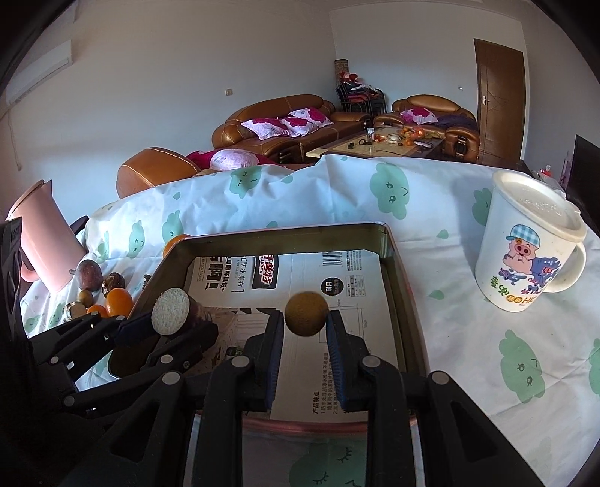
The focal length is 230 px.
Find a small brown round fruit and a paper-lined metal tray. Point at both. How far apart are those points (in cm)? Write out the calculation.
Small brown round fruit: at (307, 308), depth ≈ 11.0 cm
Paper-lined metal tray: at (374, 237), depth ≈ 19.3 cm
Offset across the image ≈ 7.3 cm
Depth offset = 19.3 - 11.0 = 8.3 cm
Straight-line distance = √(offset across the image² + depth offset²) = √(7.3² + 8.3²) = 11.1 cm
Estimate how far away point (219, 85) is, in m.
2.028
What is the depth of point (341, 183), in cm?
23.9
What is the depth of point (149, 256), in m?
0.280
